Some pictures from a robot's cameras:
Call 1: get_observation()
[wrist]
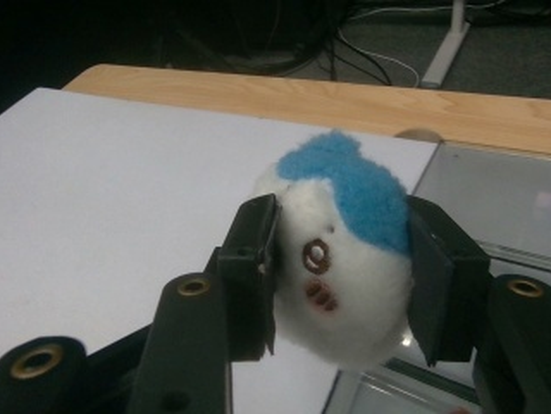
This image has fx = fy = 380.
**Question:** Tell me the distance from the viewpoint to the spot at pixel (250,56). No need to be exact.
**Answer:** 1.6m

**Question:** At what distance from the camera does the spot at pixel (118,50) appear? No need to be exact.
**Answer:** 1.3m

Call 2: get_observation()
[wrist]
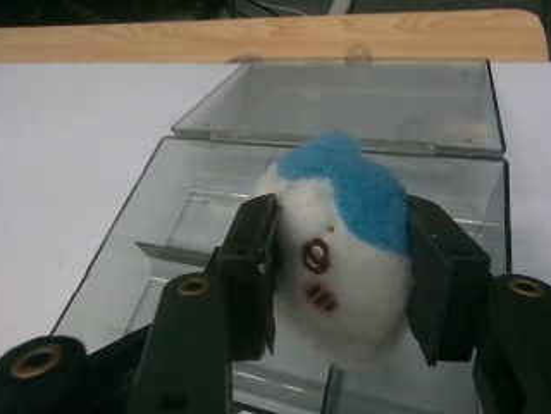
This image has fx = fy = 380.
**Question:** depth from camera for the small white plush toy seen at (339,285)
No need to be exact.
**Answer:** 0.1m

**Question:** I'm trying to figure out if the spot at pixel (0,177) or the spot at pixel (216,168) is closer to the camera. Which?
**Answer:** the spot at pixel (216,168)

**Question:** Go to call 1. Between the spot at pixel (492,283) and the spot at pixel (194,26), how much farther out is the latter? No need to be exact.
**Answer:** 1.5m

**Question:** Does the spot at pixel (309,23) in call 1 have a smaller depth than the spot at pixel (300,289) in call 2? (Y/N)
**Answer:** N

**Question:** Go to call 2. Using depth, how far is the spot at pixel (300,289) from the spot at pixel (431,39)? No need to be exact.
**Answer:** 0.3m

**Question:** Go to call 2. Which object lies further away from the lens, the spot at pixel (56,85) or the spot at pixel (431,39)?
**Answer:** the spot at pixel (56,85)

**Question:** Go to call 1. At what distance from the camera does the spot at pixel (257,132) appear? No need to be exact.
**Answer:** 0.4m

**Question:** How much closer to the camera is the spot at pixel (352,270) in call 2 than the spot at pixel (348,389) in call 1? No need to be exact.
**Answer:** 0.1m

